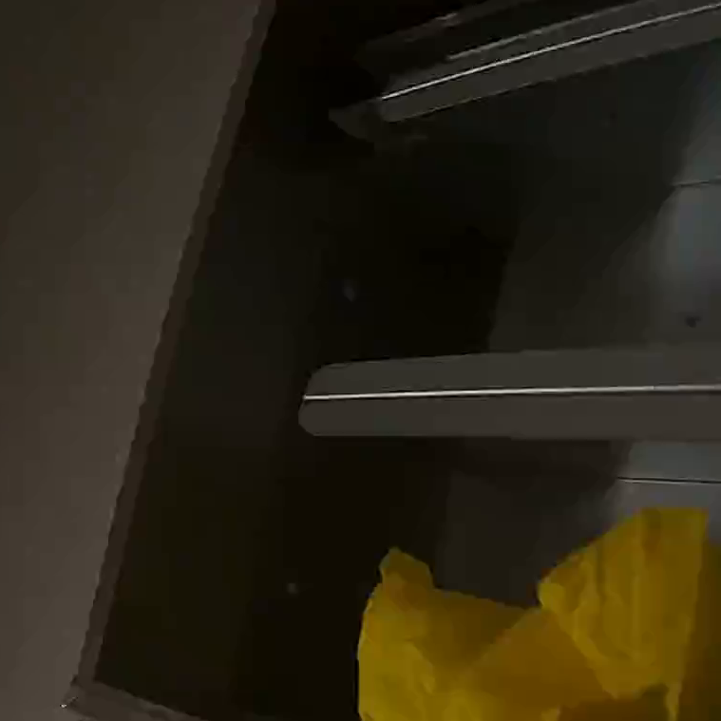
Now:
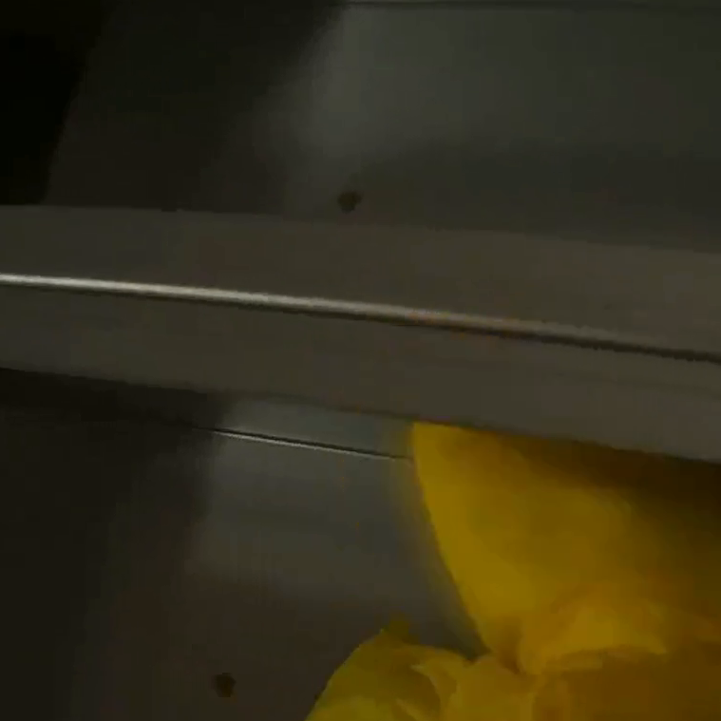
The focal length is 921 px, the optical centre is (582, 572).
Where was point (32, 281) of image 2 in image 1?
[520, 389]
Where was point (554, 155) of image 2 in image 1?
out of view
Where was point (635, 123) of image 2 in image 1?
out of view
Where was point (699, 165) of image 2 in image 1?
out of view
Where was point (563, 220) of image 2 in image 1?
out of view
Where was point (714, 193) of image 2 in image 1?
out of view
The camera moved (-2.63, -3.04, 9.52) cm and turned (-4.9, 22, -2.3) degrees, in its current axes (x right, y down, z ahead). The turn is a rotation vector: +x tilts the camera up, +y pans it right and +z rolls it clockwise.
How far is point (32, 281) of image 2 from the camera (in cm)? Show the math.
Match in image 1: (520, 389)
Lens distortion: too large to triangulate
Depth ≈ 12.5 cm
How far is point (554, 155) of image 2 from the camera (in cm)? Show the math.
Match in image 1: out of view, so can't triangulate
Depth ≈ 20.4 cm
